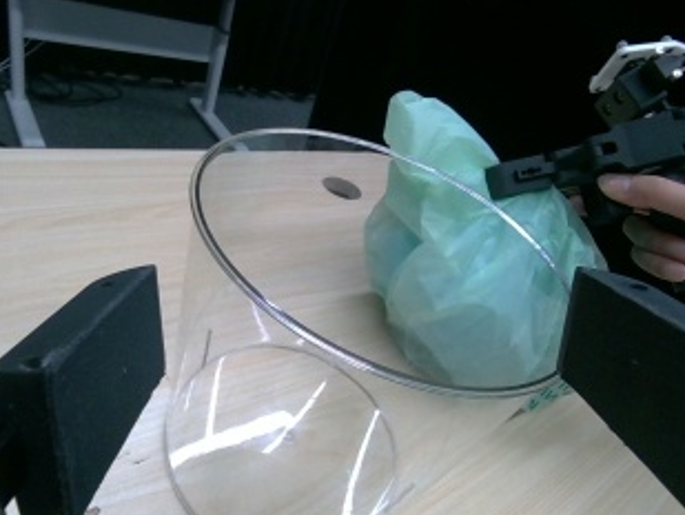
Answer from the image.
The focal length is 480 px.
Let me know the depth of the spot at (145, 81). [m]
~2.246 m
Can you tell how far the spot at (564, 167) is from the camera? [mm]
~328 mm
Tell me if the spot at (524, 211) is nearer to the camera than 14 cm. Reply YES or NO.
NO
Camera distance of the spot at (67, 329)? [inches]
~2.7 in
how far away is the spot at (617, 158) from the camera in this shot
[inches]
~12.3 in
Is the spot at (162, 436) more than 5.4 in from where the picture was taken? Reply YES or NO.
YES
